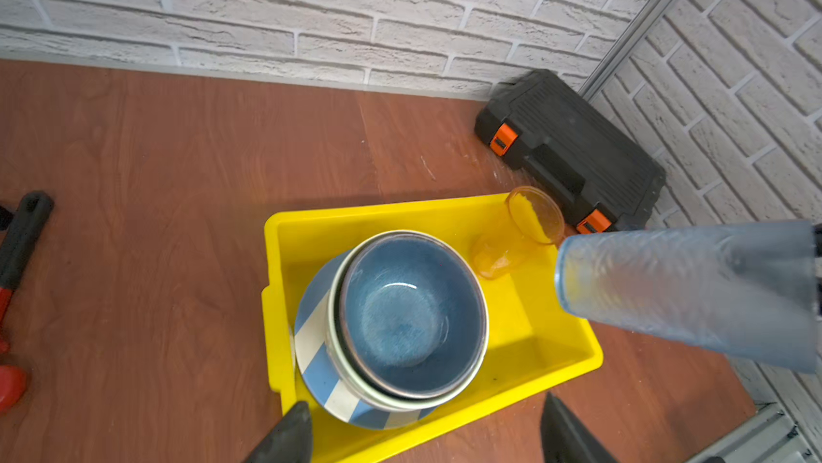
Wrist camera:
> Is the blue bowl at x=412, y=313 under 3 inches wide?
No.
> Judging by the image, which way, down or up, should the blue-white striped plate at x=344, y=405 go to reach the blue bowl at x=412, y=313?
up
